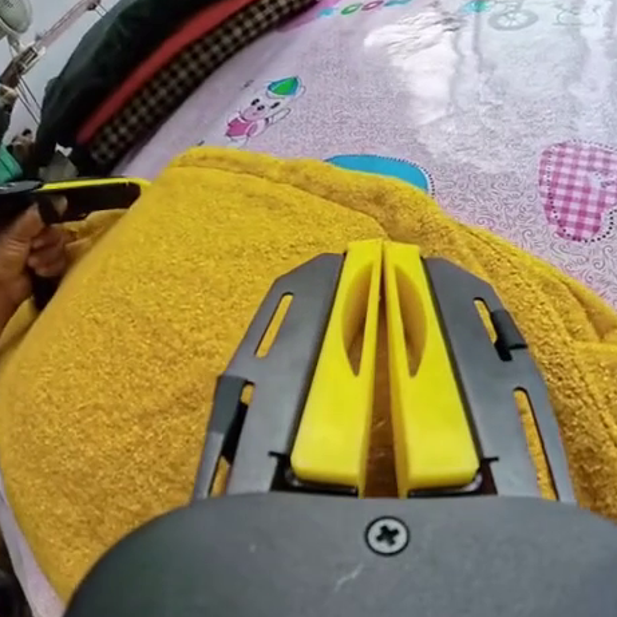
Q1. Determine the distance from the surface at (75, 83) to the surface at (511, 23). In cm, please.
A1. 65.2

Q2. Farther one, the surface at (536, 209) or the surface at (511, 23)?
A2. surface at (511, 23)

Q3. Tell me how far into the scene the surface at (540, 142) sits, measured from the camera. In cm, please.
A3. 20.6

